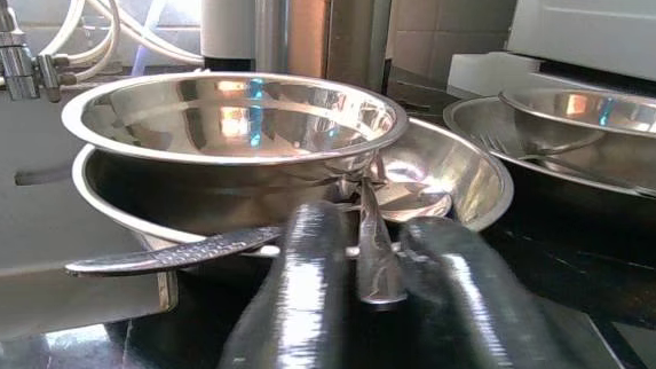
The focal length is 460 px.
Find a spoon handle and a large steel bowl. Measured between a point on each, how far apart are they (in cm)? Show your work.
Spoon handle: at (226, 244), depth ~ 12.9 cm
Large steel bowl: at (245, 147), depth ~ 23.9 cm
Difference across the image ~ 4.3 cm
Depth difference = 23.9 - 12.9 = 11.0 cm
Straight-line distance = sqrt(difference across the image**2 + depth difference**2) = sqrt(4.3**2 + 11.0**2) = 11.8 cm
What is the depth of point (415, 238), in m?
0.09
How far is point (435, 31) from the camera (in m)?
0.68
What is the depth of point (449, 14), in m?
0.68
